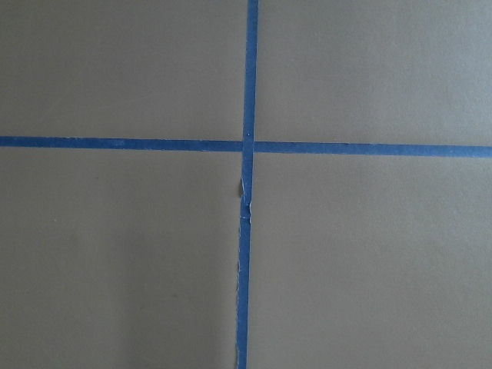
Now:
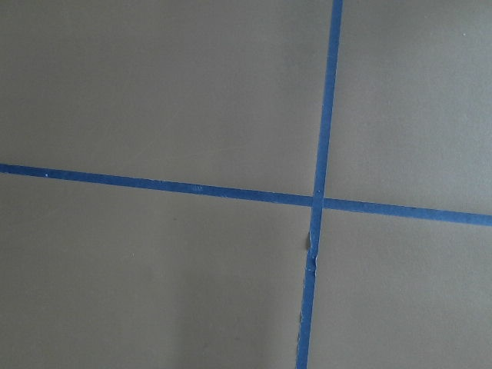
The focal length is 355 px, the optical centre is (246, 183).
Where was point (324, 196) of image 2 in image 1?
[255, 139]
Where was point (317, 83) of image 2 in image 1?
[239, 18]
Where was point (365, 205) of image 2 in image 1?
[297, 145]
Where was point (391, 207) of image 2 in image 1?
[323, 145]
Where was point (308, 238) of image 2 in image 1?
[240, 185]
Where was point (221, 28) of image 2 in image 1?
out of view
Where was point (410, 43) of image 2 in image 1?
out of view
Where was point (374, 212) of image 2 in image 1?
[306, 152]
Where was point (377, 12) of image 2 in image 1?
out of view
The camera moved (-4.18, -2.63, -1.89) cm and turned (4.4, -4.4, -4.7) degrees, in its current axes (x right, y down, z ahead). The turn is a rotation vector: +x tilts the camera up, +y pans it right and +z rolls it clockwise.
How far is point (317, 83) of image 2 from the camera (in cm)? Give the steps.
Same point in image 1: (239, 18)
Lens distortion: small
With the camera's turn undone = (239, 18) rotated by (-4.4, 4.4, 4.7) degrees = (278, 51)
Parallax in x = 278 - 317 = -39 px
Pixels from centre = 278 - 246 = 32 px
Depth = (focal length · move right - pixels from centre · move ahead) / parallax = (355 · (-4.18) - 32 · (-1.89)) / (-39) = (-1483.9 - (-60.48)) / (-39) = -1423.42 / (-39) = 36.5 cm
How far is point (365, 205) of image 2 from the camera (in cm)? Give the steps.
Same point in image 1: (297, 145)
Lens distortion: small
With the camera's turn undone = (297, 145) rotated by (-4.4, 4.4, 4.7) degrees = (327, 178)
Parallax in x = 327 - 365 = -38 px
Pixels from centre = 327 - 246 = 81 px
Depth = (focal length · move right - pixels from centre · move ahead) / parallax = (355 · (-4.18) - 81 · (-1.89)) / (-38) = (-1483.9 - (-153.09)) / (-38) = -1330.81 / (-38) = 35.0 cm
